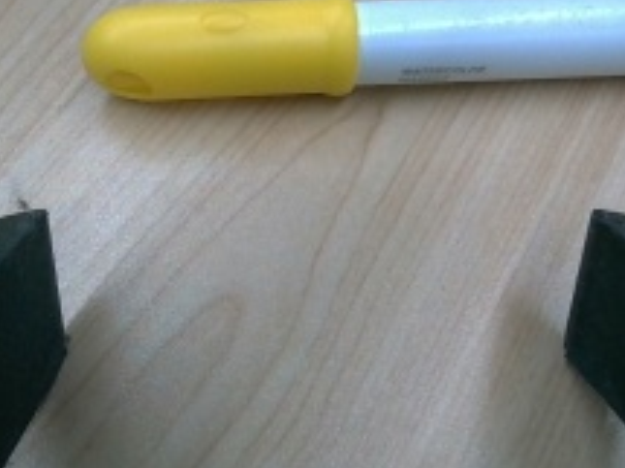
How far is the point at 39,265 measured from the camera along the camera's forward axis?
0.078m

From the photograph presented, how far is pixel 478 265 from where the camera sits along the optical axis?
0.351 ft

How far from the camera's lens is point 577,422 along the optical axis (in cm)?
9.6

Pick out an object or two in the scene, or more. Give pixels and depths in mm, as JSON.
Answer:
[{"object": "yellow marker", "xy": [452, 39], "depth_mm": 111}]

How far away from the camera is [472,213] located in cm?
11.2

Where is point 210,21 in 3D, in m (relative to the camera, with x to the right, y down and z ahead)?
(-0.017, -0.035, 0.106)

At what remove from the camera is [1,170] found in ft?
0.357

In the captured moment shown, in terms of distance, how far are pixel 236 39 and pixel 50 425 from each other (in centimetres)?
6.8

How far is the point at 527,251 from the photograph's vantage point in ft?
0.358

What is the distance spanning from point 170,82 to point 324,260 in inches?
1.58

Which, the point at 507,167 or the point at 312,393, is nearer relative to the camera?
the point at 312,393

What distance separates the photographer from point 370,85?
0.123 m

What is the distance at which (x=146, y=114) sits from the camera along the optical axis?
11.6 cm

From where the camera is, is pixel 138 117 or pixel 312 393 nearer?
pixel 312 393

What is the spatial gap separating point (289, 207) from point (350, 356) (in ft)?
0.091

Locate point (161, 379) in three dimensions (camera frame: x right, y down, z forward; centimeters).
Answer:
(-2.3, 2.2, 9.4)

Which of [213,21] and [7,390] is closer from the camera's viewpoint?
[7,390]

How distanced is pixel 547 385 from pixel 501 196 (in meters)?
0.034
